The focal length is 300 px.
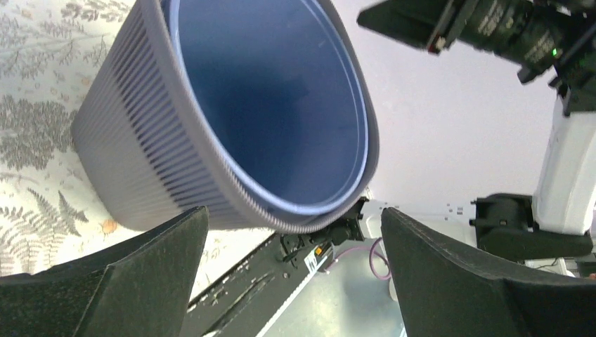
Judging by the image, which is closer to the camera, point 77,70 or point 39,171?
point 39,171

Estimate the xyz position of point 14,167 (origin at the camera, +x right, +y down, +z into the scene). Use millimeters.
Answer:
(-322, -5, 337)

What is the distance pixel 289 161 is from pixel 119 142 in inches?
8.05

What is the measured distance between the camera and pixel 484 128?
0.712m

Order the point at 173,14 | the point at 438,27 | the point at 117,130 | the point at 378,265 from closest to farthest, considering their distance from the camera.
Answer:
the point at 173,14 → the point at 117,130 → the point at 438,27 → the point at 378,265

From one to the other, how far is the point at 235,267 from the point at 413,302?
0.464m

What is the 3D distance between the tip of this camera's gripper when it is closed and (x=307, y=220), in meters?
0.098

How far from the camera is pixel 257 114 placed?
44.9cm

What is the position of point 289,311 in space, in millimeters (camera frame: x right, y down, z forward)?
(-21, 276, 594)

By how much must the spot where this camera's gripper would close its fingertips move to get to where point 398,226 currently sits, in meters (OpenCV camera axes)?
(0.042, 0.004, -0.026)

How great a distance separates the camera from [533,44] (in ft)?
0.990

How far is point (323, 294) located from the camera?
683 mm

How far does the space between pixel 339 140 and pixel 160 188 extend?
213 mm

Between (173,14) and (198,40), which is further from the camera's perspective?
(198,40)

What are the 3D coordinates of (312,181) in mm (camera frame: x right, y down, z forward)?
(15, 12, 363)

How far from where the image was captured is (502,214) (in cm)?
44.3

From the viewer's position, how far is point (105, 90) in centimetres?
27.3

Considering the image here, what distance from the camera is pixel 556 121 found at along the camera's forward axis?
350mm

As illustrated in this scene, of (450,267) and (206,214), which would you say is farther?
(206,214)

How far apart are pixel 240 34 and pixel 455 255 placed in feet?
1.225

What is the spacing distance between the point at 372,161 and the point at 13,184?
0.405 m

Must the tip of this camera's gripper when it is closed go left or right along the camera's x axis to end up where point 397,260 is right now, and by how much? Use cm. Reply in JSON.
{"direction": "right", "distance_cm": 4.3}

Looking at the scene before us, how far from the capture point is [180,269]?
11.3 cm

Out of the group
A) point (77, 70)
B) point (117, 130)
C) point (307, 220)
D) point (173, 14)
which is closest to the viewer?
point (173, 14)

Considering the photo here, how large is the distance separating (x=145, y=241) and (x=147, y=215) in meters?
0.259

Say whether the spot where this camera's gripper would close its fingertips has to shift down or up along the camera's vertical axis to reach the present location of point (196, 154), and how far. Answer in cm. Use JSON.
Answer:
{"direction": "up", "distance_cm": 3.1}

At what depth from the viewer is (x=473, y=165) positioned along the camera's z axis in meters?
0.755
